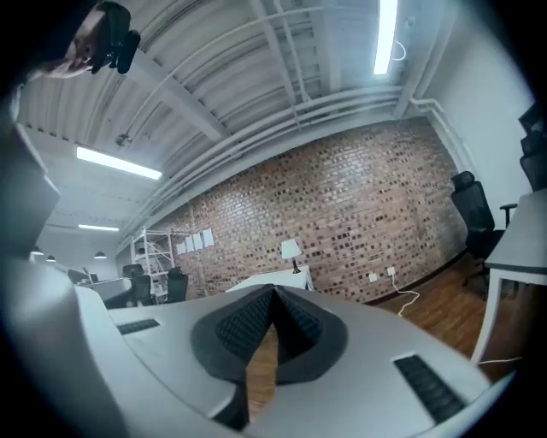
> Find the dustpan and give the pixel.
Dustpan not found.
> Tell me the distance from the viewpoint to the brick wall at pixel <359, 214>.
4 feet.
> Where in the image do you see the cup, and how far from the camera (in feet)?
Not in view.
